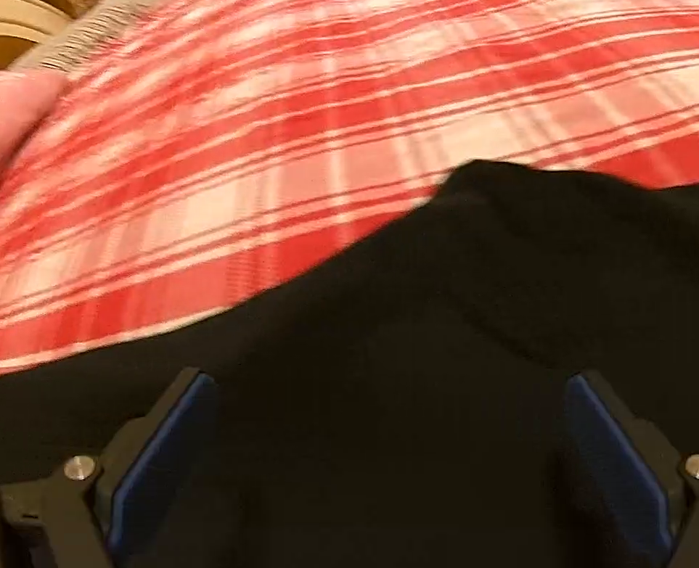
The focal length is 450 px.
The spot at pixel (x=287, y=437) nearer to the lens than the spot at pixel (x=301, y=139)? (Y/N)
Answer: Y
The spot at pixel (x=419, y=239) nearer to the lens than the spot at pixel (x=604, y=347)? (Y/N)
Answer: N
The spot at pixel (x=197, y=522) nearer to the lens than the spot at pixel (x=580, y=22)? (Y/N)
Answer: Y
